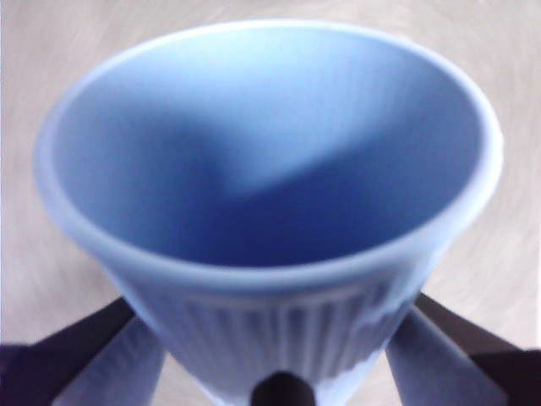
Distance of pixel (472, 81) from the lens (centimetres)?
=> 41.6 centimetres
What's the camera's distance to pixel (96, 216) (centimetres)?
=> 7.8 centimetres
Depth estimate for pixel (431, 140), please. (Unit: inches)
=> 3.4 inches
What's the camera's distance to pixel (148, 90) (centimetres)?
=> 9.4 centimetres
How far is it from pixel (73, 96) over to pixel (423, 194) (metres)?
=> 0.079 metres
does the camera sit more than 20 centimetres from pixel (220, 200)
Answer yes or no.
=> no
